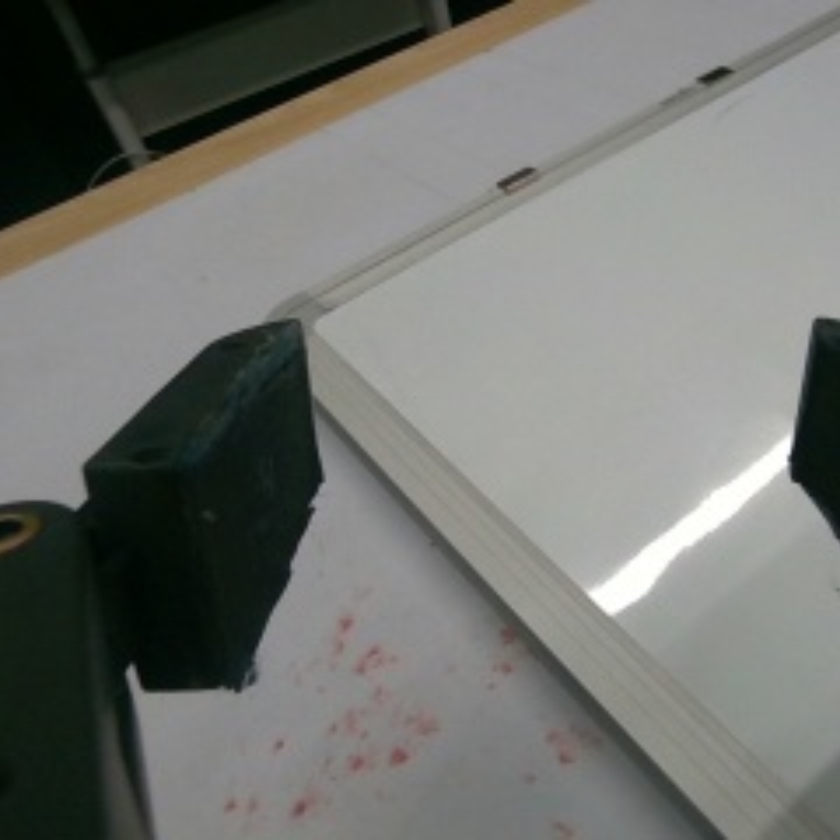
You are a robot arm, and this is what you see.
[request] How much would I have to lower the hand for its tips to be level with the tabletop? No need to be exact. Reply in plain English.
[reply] The drop is 4 inches.
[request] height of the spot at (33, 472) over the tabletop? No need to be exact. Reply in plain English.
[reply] It's 0 inches up.
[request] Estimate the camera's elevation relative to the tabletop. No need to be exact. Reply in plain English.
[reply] It's 7 inches up.
